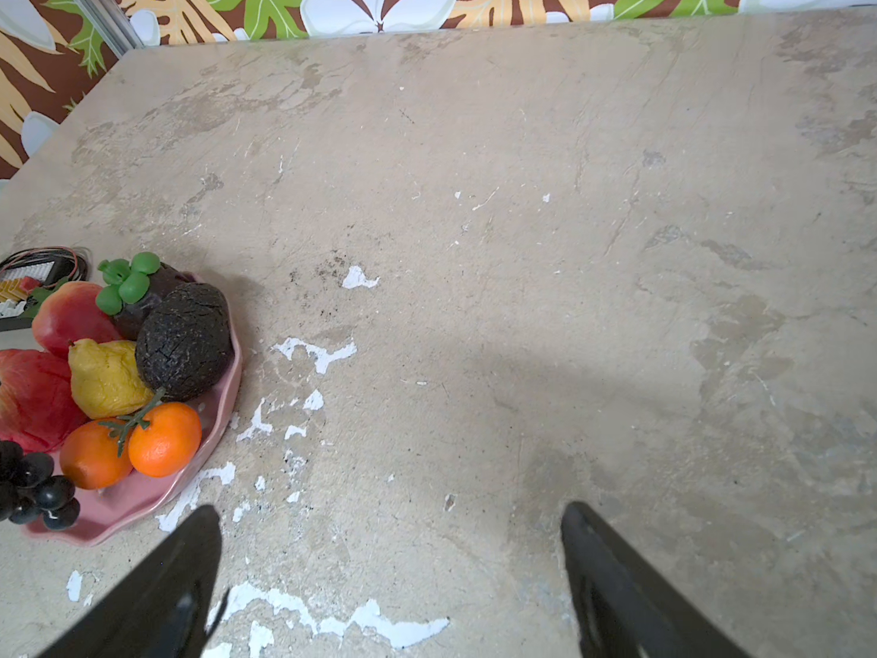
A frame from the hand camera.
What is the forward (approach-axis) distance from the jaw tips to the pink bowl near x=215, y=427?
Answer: Around 14.1 centimetres.
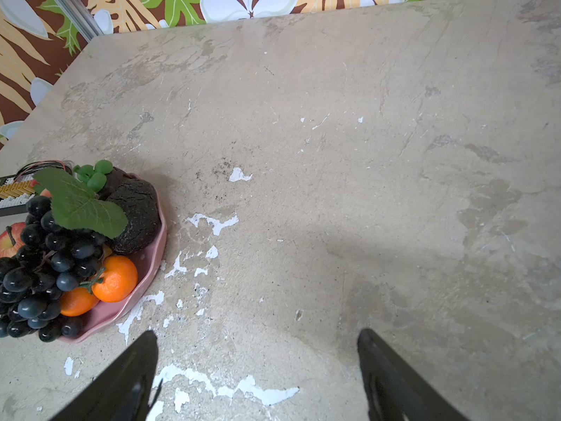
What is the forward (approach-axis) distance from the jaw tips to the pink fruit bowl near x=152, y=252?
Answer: Around 16.4 centimetres.
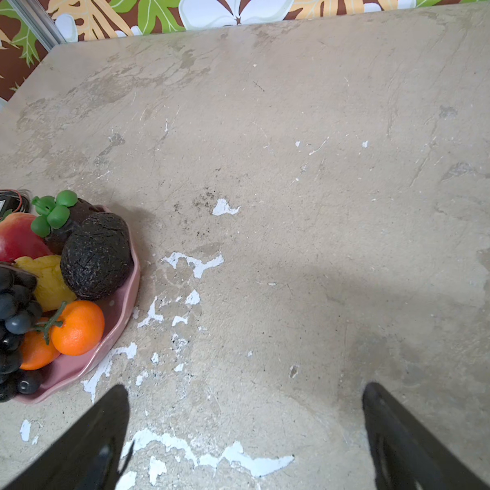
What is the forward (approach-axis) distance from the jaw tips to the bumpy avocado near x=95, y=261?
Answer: Around 14.7 centimetres.
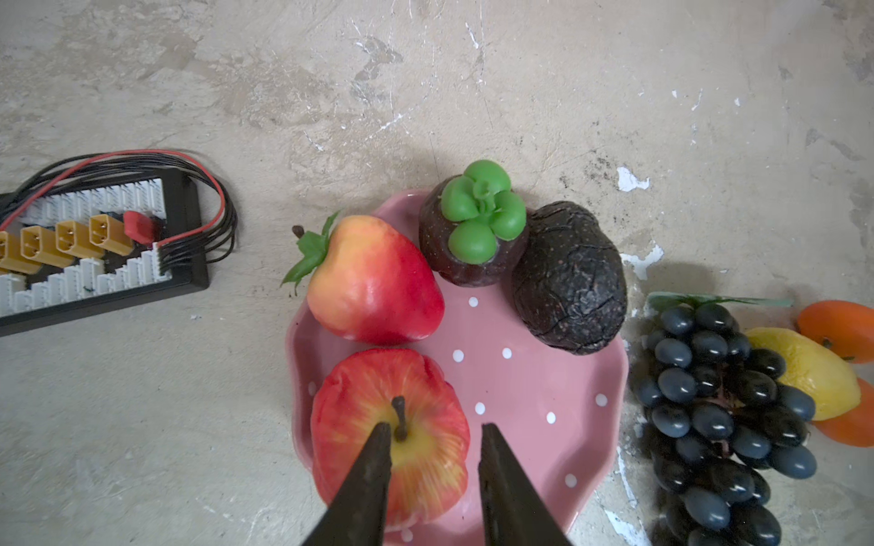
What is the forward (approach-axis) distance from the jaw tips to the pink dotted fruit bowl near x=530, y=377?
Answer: Around 8.0 centimetres.
